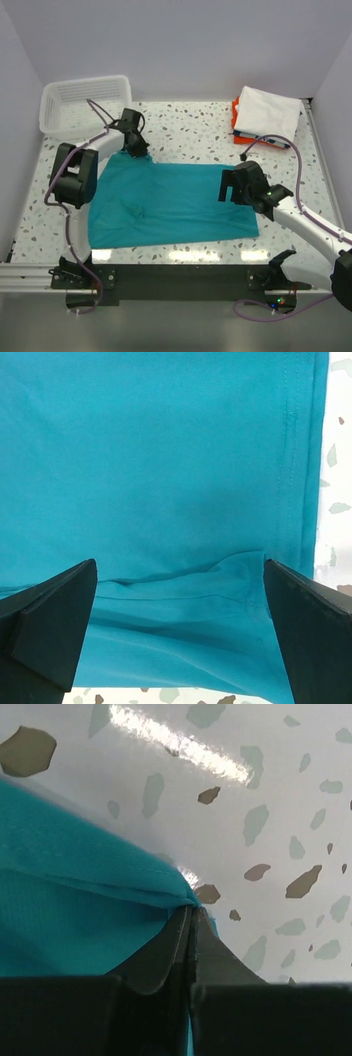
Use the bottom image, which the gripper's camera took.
**How close are the fingertips to the teal cloth located at <163, 893>, distance-wise?**
1.8 centimetres

